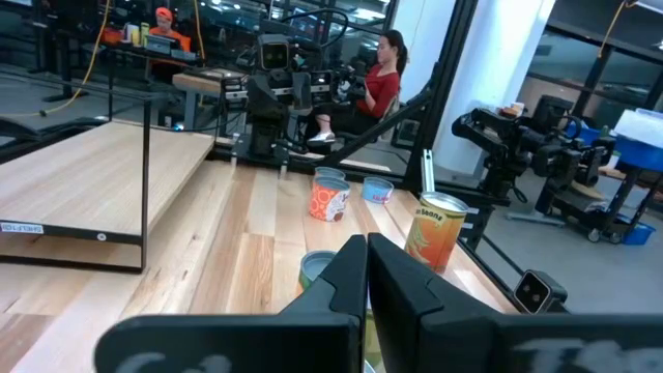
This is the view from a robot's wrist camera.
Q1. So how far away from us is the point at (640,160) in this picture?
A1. Around 281.2 cm.

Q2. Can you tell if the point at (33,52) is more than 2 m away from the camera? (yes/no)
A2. Yes

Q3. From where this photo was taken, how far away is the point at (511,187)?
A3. Roughly 85.6 cm from the viewpoint.

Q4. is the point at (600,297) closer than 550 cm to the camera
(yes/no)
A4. Yes

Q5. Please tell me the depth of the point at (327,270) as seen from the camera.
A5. The point at (327,270) sits about 7.7 cm away.

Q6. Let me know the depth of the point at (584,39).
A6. Approximately 418.9 cm.

